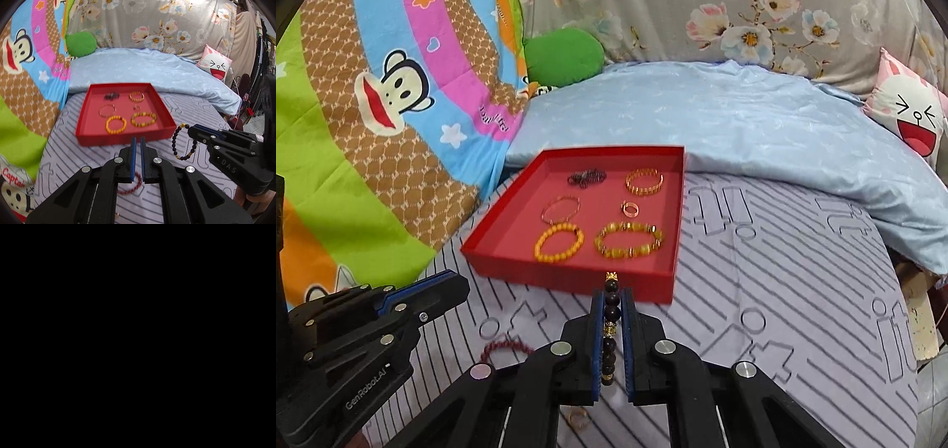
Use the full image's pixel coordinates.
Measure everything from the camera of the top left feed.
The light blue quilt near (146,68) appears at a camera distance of 586 millimeters.
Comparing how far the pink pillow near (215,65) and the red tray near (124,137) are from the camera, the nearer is the red tray.
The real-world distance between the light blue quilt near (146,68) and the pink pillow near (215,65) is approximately 842 millimeters.
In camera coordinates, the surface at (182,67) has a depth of 779 millimeters.
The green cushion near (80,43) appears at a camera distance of 698 millimeters.
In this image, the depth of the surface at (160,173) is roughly 68 millimeters.
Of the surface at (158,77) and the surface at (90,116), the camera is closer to the surface at (90,116).
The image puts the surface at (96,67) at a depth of 533 millimeters.
